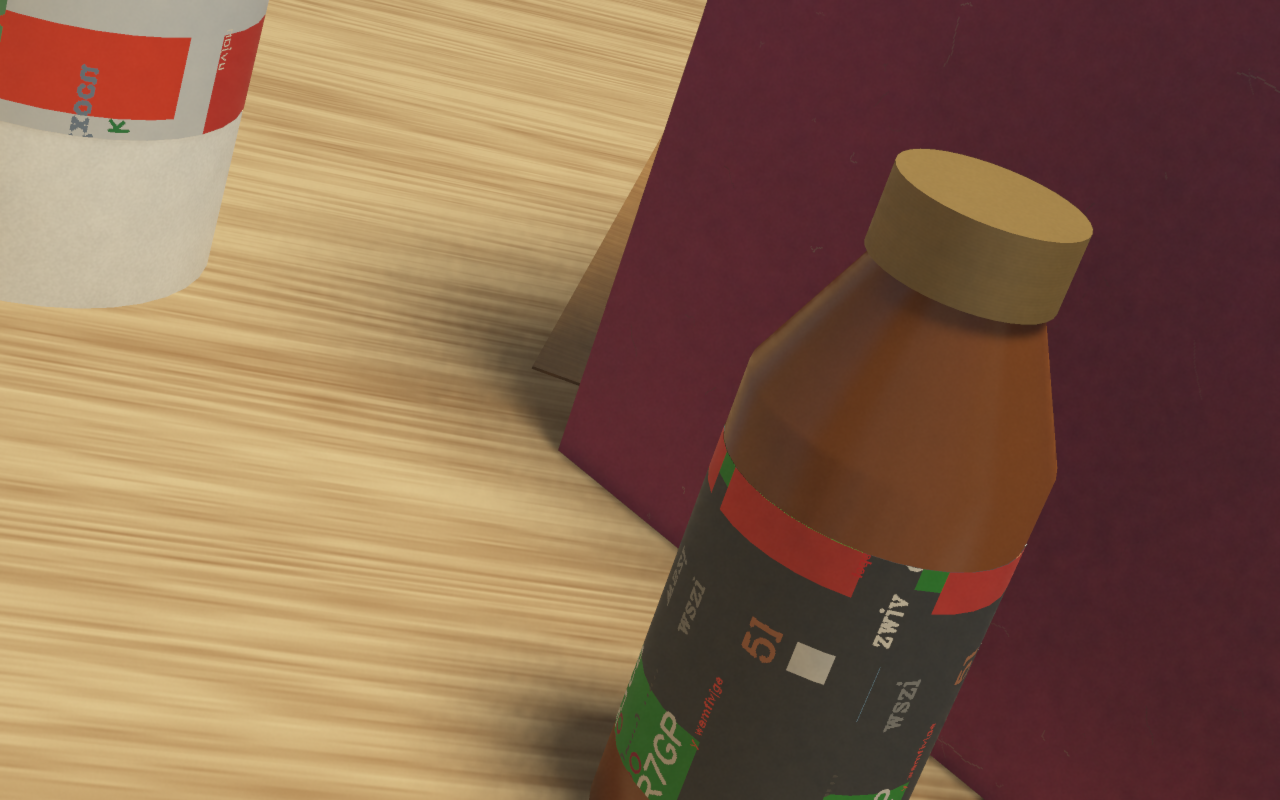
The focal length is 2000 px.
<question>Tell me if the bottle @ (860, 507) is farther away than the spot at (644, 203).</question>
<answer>nope</answer>
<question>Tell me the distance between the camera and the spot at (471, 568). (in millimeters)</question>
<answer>388</answer>
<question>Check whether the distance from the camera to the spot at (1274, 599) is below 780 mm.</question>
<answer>yep</answer>
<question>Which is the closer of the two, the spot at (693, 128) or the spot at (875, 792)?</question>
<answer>spot at (875, 792)</answer>
